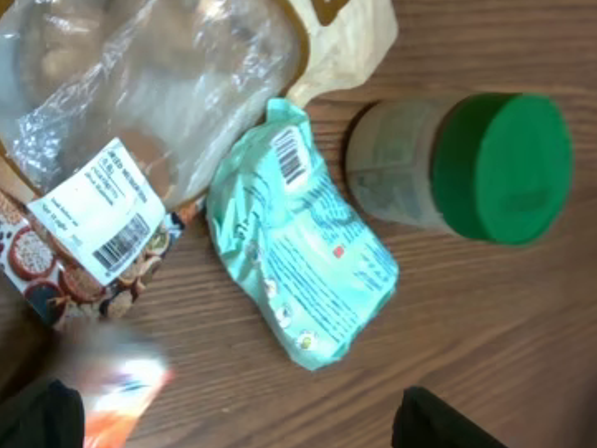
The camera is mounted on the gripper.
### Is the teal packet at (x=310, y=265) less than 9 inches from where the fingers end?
yes

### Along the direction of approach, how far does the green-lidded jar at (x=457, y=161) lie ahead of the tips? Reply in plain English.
To be level with the green-lidded jar at (x=457, y=161), the gripper must still advance 5.5 inches.

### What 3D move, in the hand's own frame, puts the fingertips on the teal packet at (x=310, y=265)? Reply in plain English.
In the gripper frame, the offset from the fingertips to the teal packet at (x=310, y=265) is 1.4 inches right, 2.3 inches down and 5.9 inches forward.

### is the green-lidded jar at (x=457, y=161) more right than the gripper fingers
yes

